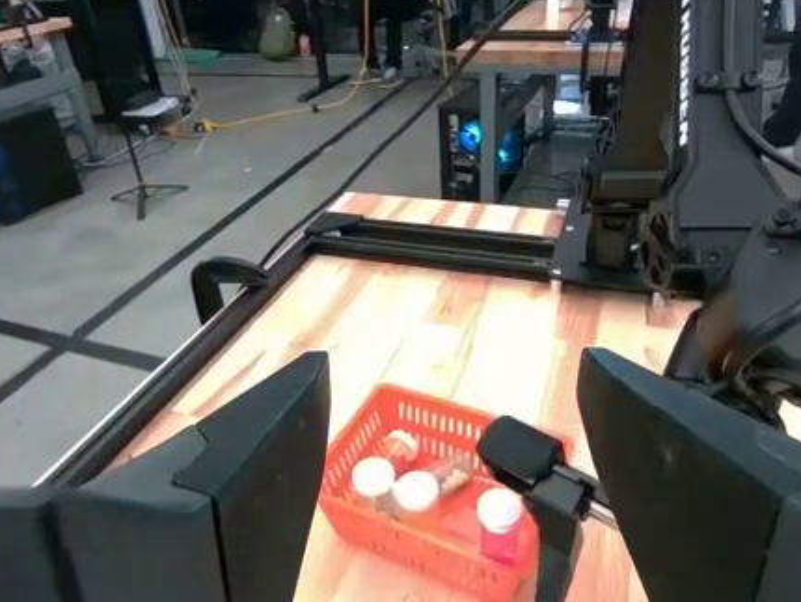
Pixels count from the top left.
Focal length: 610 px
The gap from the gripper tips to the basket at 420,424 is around 0.365 meters.
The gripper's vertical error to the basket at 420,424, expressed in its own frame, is 0.211 meters down.
